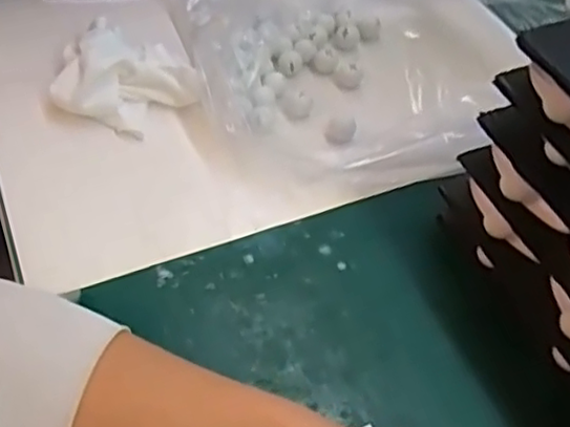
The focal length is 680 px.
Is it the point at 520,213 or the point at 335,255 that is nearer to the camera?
the point at 520,213

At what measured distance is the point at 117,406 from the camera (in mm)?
272

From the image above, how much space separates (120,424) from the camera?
10.63 inches

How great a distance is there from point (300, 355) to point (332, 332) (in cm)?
2.1

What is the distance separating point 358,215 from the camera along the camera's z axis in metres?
0.411

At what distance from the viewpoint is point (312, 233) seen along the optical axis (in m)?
0.399

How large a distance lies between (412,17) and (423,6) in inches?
0.69

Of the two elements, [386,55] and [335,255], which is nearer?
[335,255]

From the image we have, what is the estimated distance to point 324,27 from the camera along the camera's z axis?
1.615ft

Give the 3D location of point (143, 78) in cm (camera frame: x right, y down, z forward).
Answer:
(-9.0, -8.7, 42.5)

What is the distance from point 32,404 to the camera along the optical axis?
0.272 meters

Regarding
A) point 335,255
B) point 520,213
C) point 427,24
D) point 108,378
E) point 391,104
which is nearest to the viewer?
point 108,378

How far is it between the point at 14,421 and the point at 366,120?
0.915 ft

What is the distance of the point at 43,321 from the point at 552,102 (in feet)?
0.774

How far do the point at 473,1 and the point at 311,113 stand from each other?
0.641ft

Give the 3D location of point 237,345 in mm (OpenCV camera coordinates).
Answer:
(-25, 66, 352)

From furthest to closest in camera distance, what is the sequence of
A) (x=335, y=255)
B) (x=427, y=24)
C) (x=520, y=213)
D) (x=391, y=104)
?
(x=427, y=24)
(x=391, y=104)
(x=335, y=255)
(x=520, y=213)

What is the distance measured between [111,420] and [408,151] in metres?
0.229

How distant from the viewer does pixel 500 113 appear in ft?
1.159

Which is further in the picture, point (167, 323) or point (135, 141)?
point (135, 141)

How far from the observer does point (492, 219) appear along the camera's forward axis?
36.6 centimetres

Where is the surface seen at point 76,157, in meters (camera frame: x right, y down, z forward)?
(-0.131, -0.035, 0.415)

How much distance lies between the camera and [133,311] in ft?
1.170
